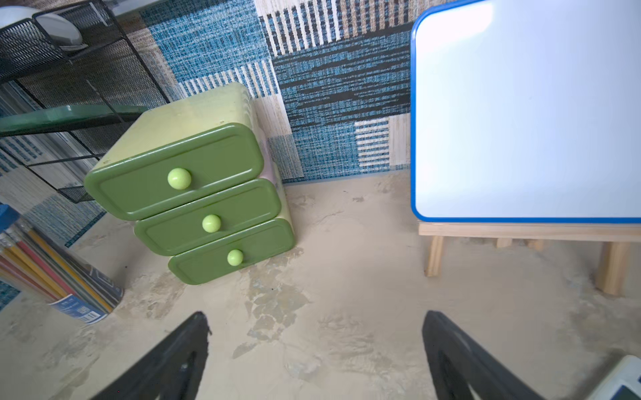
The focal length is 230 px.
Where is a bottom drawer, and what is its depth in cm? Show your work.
Location: (201, 264)
Edges: (175, 274), (292, 230)
Span in pixels = √((292 - 175)² + (274 - 230)²) = 125 px
Actual span ≈ 20.1 cm
Depth = focal length × actual span / span in pixels = 230 × 20.1 / 125 = 37.0 cm
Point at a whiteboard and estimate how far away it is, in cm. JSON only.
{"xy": [526, 71], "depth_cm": 21.2}
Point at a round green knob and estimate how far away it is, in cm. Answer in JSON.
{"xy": [179, 178], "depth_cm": 26.5}
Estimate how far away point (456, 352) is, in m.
0.075
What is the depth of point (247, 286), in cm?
37.4
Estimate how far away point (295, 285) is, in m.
0.355
